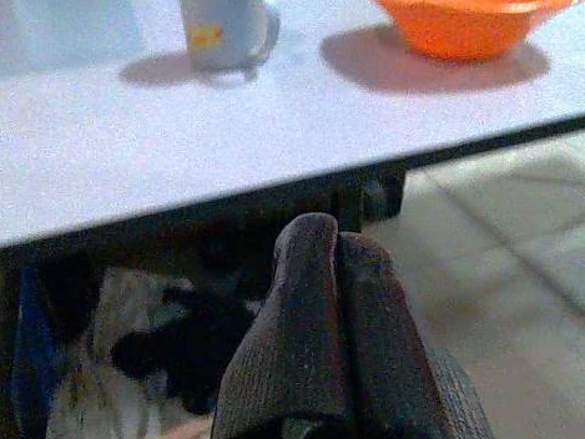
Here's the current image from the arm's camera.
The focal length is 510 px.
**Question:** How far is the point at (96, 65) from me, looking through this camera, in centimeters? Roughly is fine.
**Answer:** 42 cm.

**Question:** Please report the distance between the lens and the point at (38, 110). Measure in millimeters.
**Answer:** 357 mm.

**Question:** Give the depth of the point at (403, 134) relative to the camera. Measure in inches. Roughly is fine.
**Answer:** 12 in.

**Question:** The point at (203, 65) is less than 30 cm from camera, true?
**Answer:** No.

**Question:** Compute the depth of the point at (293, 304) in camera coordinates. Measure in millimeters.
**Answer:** 69 mm.

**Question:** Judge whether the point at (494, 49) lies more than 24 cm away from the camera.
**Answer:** Yes.

